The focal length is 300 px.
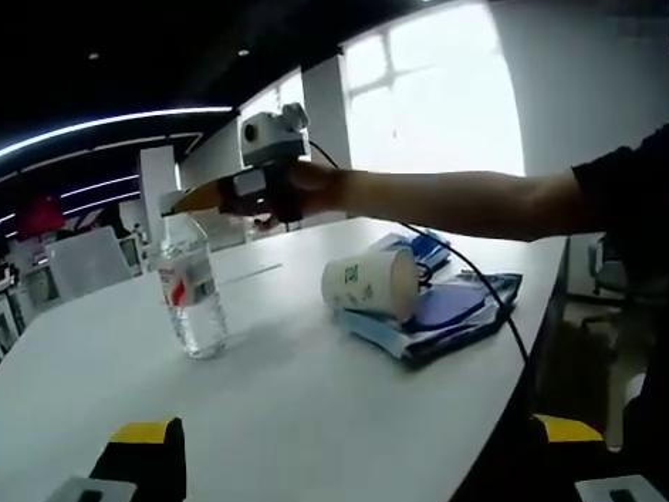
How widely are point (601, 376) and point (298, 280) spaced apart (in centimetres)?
153.7

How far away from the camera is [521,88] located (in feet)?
5.90

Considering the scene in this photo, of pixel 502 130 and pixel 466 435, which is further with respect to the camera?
pixel 502 130

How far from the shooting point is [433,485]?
11.4cm

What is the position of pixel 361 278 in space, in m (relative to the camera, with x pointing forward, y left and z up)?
(0.282, -0.025, -0.025)

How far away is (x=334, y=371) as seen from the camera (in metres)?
0.24

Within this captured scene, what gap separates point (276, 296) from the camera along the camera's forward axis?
0.48 m

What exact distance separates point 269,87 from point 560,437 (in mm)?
4802

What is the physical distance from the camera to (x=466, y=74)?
211.9cm

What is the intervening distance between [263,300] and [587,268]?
2.39 metres

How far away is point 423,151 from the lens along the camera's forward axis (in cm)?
262.9

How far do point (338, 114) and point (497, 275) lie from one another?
10.614ft

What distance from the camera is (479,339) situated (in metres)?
0.25

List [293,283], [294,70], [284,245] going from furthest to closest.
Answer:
[294,70]
[284,245]
[293,283]

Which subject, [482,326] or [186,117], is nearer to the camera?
[482,326]

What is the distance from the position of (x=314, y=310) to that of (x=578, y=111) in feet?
7.91

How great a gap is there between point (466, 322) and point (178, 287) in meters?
0.29

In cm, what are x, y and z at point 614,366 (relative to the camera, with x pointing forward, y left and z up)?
(97.1, -145.4, -56.4)

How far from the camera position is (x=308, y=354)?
0.28m

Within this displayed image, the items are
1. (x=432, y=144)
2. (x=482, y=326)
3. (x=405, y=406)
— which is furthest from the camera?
(x=432, y=144)

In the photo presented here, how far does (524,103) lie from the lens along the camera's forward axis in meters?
1.82

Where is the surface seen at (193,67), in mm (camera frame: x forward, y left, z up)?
(3126, 1896, 2441)

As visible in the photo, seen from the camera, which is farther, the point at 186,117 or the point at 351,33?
the point at 186,117
